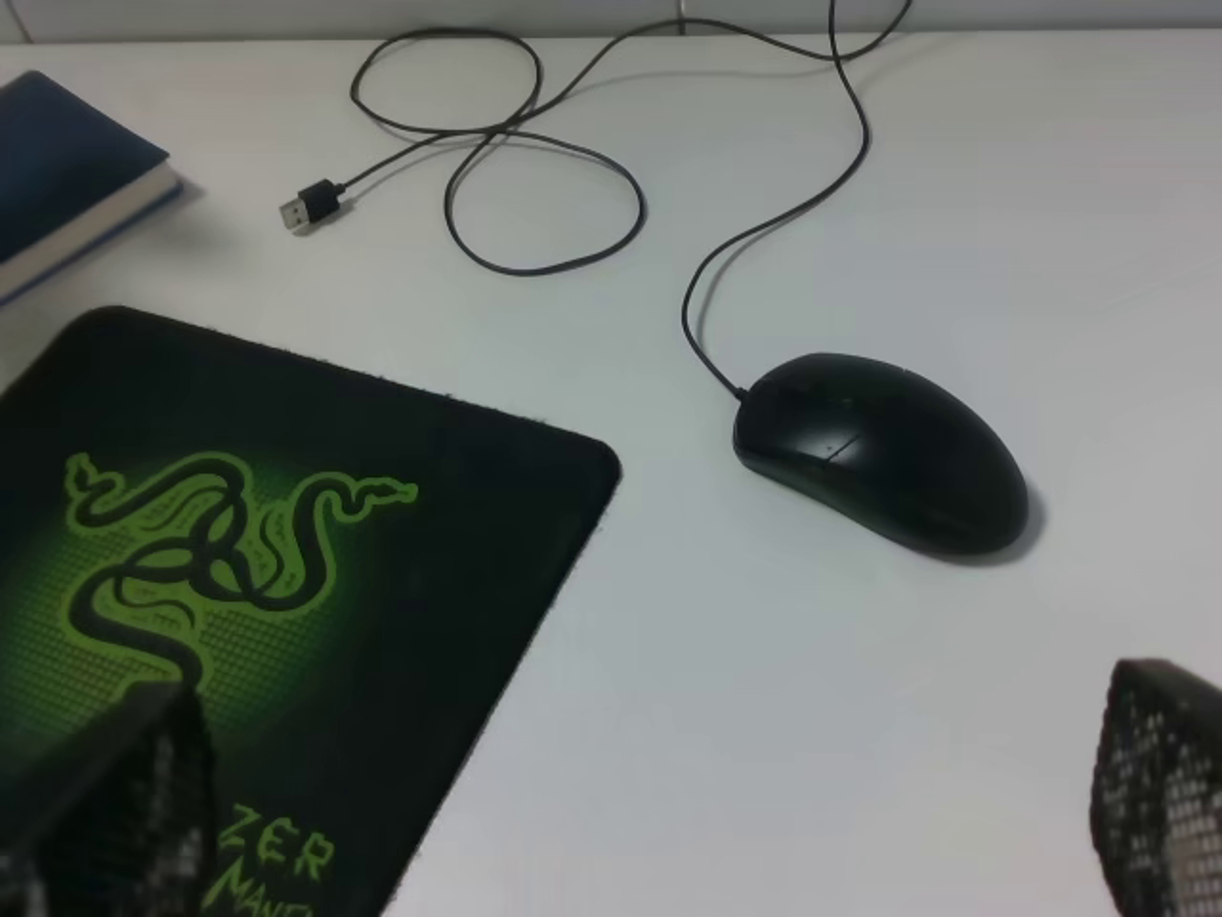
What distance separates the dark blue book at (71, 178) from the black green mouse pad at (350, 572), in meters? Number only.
0.292
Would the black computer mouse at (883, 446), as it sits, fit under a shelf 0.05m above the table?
yes
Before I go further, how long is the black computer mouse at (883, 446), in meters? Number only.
0.108
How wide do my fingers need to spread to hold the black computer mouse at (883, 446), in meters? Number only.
0.059
